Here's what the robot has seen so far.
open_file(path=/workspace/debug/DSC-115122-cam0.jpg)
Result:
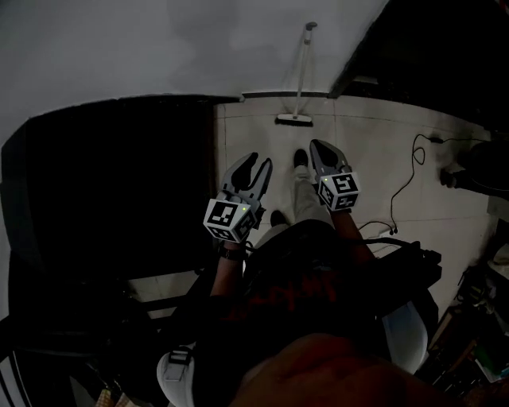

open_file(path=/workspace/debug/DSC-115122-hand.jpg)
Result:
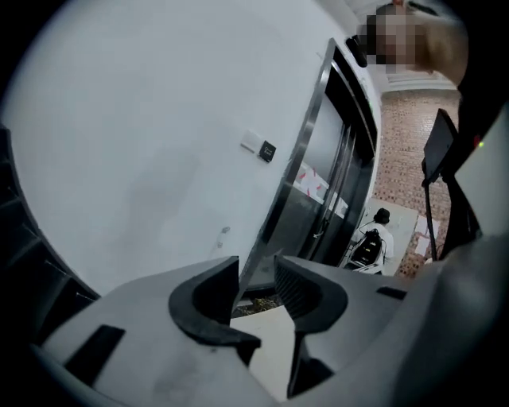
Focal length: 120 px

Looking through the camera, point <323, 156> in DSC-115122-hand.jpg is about 42.2 inches away.
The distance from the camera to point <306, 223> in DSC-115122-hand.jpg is 47.8 inches.
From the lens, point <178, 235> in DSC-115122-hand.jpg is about 18.8 inches away.
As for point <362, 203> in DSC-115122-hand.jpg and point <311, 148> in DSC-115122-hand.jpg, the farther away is point <362, 203> in DSC-115122-hand.jpg.
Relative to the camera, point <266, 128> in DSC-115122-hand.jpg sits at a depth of 21.5 inches.
